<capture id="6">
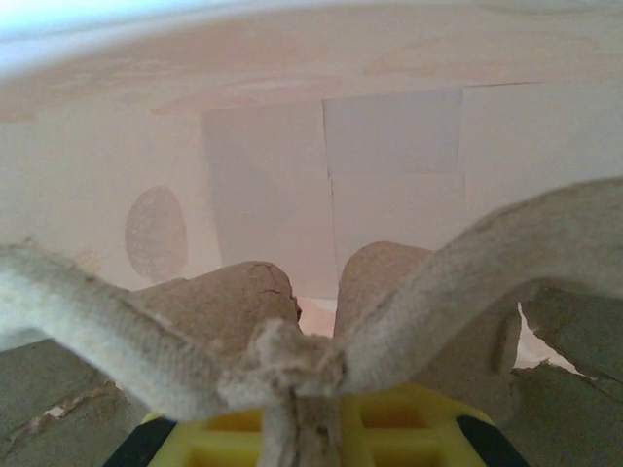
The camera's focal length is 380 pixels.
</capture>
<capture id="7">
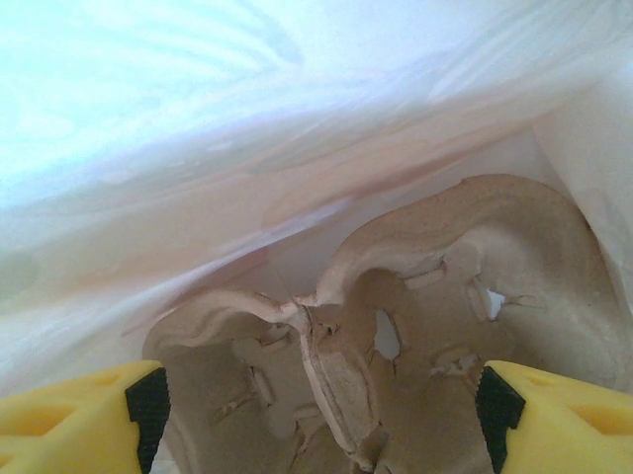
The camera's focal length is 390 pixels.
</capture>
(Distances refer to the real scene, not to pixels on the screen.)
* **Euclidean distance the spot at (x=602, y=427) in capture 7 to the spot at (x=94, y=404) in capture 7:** 93 millimeters
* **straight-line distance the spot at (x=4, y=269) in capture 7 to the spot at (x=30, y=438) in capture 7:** 229 millimeters
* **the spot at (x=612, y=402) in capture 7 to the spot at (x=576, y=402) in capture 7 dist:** 6 millimeters
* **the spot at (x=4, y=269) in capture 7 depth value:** 235 millimeters
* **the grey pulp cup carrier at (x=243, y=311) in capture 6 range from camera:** 76 millimeters
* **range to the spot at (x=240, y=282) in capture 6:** 83 millimeters
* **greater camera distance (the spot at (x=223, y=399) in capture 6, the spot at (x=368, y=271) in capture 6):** the spot at (x=368, y=271) in capture 6
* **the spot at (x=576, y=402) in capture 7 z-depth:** 71 millimeters
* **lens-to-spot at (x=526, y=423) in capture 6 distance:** 97 millimeters
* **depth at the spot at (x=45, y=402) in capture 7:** 72 millimeters
